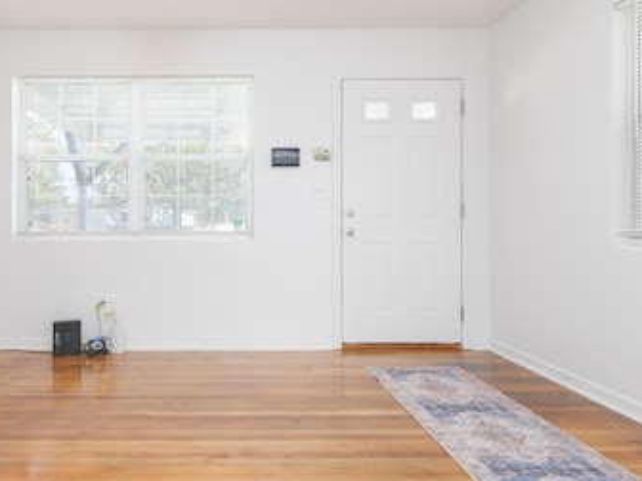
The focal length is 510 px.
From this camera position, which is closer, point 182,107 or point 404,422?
point 404,422

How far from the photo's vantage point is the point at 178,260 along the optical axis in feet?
13.1

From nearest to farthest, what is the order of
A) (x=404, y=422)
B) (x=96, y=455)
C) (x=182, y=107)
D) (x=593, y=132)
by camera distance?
1. (x=96, y=455)
2. (x=404, y=422)
3. (x=593, y=132)
4. (x=182, y=107)

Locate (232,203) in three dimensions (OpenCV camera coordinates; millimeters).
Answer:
(-764, -311, 4173)

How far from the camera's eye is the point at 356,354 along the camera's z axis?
4205 mm

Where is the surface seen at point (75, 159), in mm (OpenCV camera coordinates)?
(-2039, -672, 3910)

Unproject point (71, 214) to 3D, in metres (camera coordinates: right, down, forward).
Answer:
(-2.08, -0.21, 3.93)

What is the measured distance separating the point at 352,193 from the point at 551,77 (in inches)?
60.8

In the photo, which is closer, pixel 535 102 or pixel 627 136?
pixel 627 136

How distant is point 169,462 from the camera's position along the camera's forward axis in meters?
2.13

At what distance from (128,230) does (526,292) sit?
3031 mm

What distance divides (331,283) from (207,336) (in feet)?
3.59

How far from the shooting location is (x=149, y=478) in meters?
1.99

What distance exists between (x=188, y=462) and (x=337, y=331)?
224 centimetres

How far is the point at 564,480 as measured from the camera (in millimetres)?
2265

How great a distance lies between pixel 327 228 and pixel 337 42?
1.51m

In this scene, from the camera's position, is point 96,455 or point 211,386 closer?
point 96,455

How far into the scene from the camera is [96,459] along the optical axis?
211 cm

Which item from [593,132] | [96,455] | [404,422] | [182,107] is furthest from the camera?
[182,107]

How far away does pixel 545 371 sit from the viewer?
3.77m

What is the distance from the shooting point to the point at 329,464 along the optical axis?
88.5 inches

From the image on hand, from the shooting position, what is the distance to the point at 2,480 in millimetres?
1867

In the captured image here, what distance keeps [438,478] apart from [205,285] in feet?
7.84
